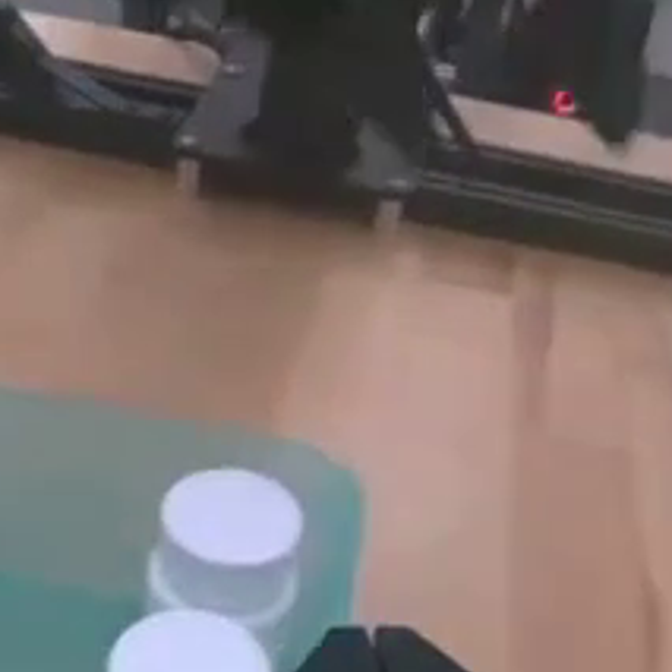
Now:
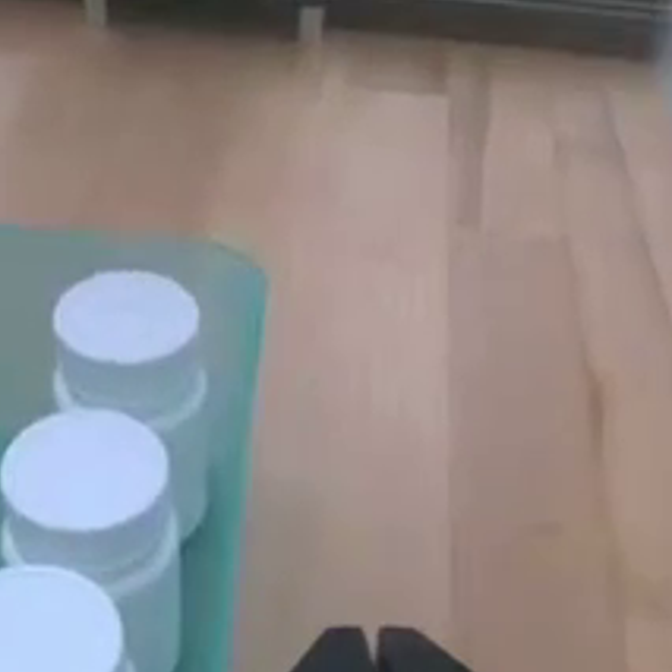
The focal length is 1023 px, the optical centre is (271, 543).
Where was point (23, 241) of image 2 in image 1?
[131, 426]
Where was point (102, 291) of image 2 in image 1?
[211, 490]
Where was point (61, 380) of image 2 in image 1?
[158, 570]
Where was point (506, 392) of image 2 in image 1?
[566, 602]
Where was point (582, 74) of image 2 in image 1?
[639, 287]
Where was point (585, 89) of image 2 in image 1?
[642, 303]
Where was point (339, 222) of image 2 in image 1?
[409, 412]
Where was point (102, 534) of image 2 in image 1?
out of view
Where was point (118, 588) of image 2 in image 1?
out of view
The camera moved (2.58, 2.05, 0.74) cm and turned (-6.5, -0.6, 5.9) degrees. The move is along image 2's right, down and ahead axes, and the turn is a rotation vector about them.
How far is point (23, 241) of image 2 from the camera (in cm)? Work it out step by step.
Same point in image 1: (131, 426)
Lens distortion: small
With the camera's turn undone = (131, 426) rotated by (6.5, 0.6, -5.9) degrees = (122, 322)
Shift in x = 122 − 23 = 99 px
Pixels from centre = 122 − 271 = -149 px
Depth = (focal length × move right − pixels from centre × move ahead) / shift = (1023 × 2.58 − (-149) × 0.74) / 99 = (2639.34 − (-110.26)) / 99 = 2749.6 / 99 = 27.8 cm
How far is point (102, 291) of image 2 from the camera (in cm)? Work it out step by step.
Same point in image 1: (211, 490)
Lens distortion: small
With the camera's turn undone = (211, 490) rotated by (6.5, 0.6, -5.9) degrees = (210, 379)
Shift in x = 210 − 102 = 108 px
Pixels from centre = 210 − 271 = -61 px
Depth = (focal length × move right − pixels from centre × move ahead) / shift = (1023 × 2.58 − (-61) × 0.74) / 108 = (2639.34 − (-45.14)) / 108 = 2684.48 / 108 = 24.9 cm
